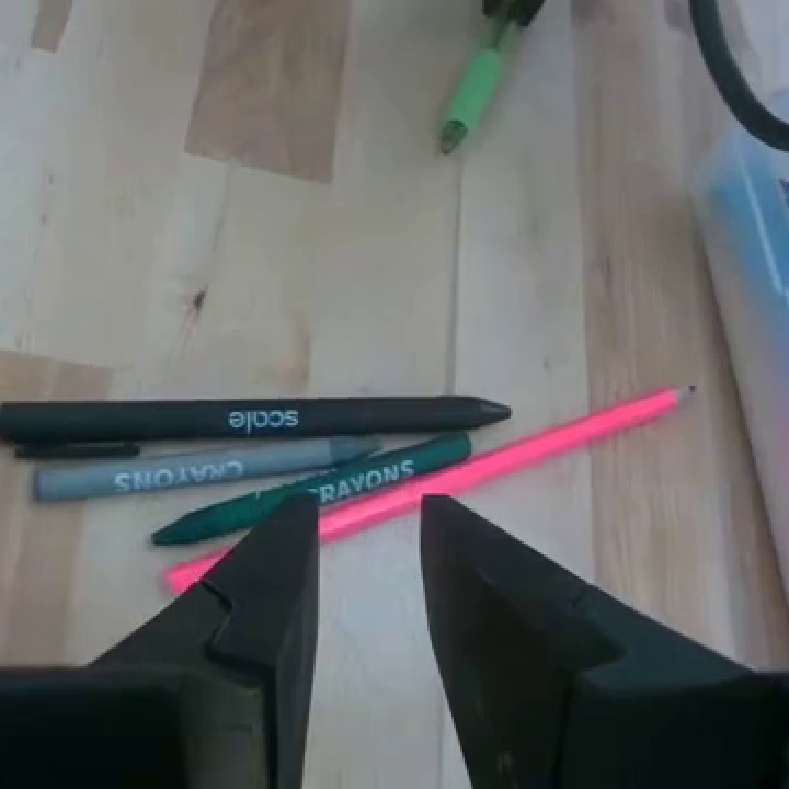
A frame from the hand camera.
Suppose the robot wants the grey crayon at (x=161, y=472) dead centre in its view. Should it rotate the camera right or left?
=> left
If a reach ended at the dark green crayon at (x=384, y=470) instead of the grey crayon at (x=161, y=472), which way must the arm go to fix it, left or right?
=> left
